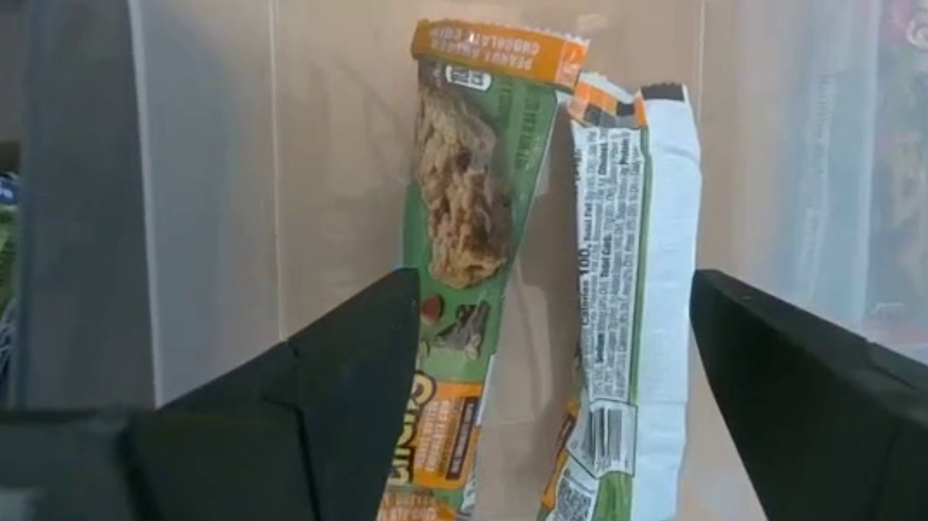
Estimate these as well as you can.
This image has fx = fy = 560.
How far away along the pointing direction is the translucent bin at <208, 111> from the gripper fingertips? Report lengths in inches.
2.0 in in the pointing direction.
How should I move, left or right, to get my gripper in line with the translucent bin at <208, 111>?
Left, that's it.
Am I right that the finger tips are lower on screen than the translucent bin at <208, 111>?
Yes.
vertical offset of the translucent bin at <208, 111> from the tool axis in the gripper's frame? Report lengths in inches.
Move the gripper 1.2 in up.
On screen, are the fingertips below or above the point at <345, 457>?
The fingertips appear above the point at <345, 457> in the image.
